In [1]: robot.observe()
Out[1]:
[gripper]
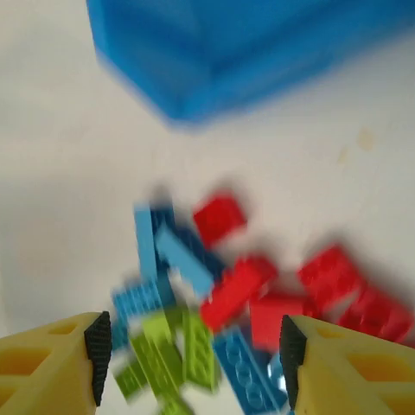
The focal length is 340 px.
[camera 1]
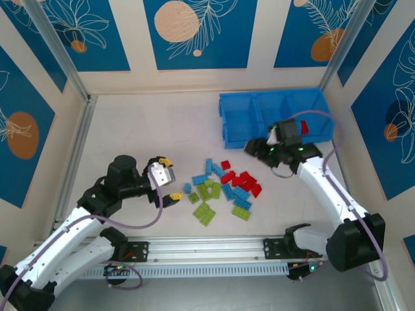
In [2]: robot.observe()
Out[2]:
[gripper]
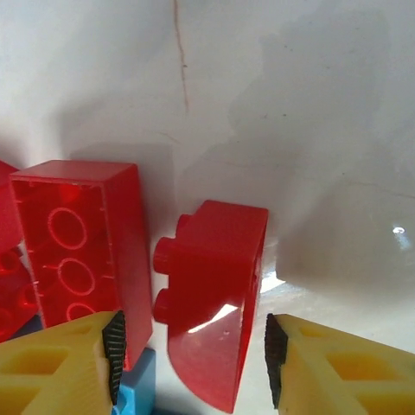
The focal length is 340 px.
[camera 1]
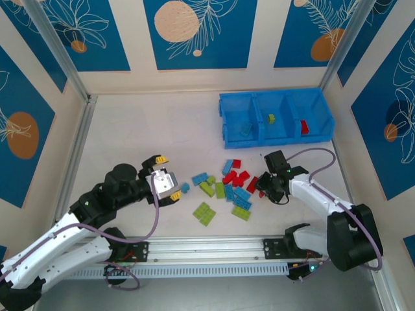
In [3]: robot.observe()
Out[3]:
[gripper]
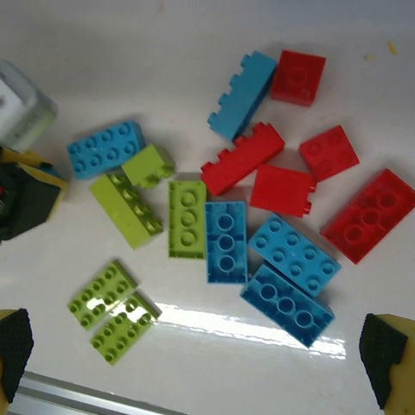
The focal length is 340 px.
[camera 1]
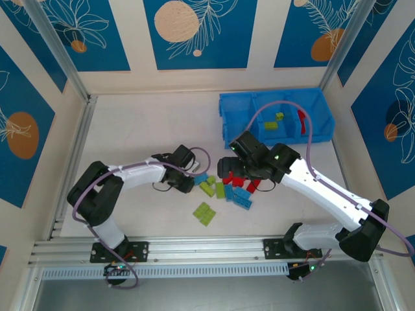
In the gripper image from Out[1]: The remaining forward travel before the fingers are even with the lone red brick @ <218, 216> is 16.4 centimetres.
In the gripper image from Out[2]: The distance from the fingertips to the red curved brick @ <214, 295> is 2.0 centimetres.
